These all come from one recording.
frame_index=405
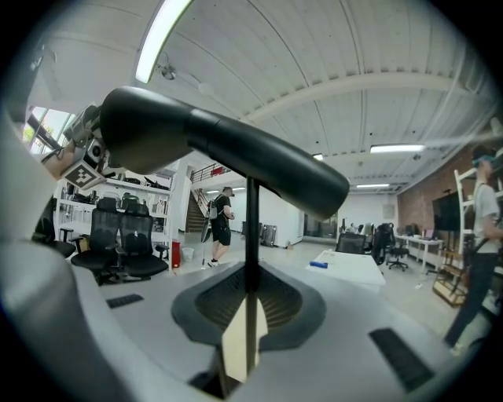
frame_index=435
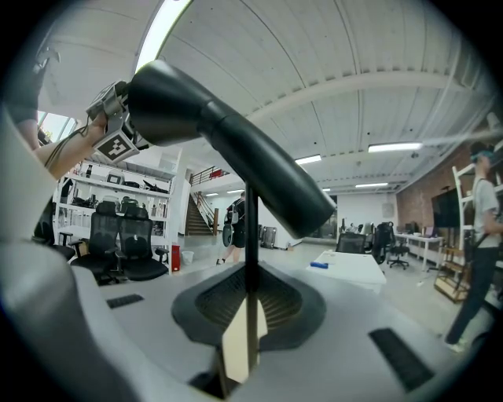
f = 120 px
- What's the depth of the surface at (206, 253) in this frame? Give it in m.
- 3.05 metres
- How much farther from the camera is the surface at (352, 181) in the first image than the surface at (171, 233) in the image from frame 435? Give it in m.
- 1.58 metres
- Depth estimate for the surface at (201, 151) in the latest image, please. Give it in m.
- 2.69 metres
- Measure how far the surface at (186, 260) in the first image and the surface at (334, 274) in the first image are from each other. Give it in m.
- 2.65 metres
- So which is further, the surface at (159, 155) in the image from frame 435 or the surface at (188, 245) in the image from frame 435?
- the surface at (159, 155) in the image from frame 435
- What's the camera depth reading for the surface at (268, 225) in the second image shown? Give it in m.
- 4.80 metres
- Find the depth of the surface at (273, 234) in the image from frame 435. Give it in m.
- 4.50 metres
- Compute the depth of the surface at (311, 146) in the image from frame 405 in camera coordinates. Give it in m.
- 2.42 metres
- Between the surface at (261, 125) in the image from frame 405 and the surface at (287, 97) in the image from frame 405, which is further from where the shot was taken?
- the surface at (261, 125) in the image from frame 405
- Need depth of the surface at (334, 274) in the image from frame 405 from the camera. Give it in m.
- 0.67 metres
